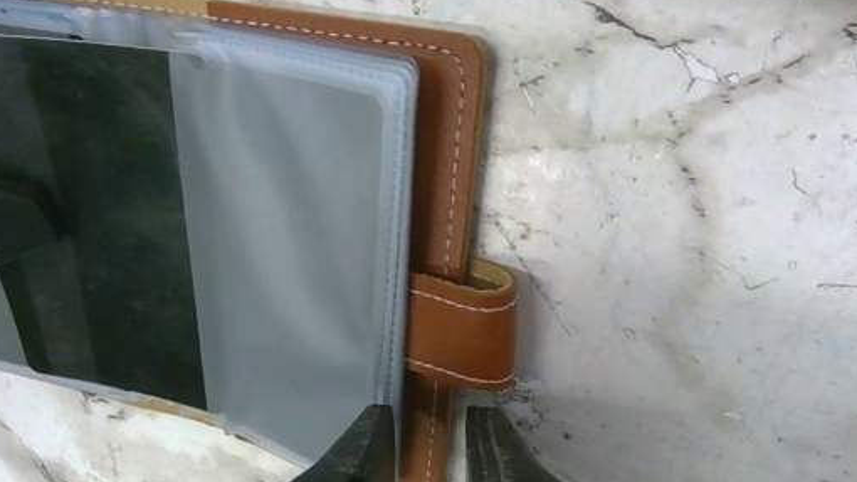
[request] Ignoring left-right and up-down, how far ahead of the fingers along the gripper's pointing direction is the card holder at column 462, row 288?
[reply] About 0.012 m.
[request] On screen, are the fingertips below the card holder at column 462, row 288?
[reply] Yes.
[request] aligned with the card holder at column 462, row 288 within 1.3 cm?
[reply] No.
